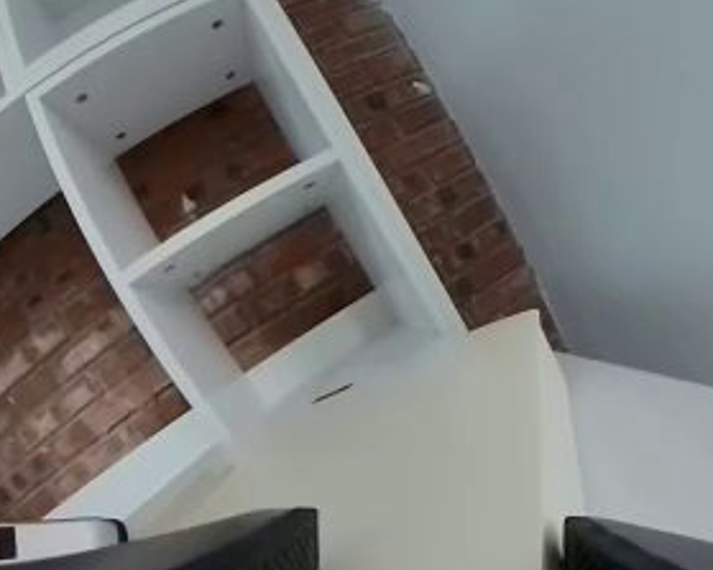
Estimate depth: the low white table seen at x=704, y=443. about 12.9 cm
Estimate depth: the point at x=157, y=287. about 47.2 cm
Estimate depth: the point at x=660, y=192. about 42.0 cm
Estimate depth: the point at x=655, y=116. about 37.4 cm
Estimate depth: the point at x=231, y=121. about 70.8 cm
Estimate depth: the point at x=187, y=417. about 60.5 cm
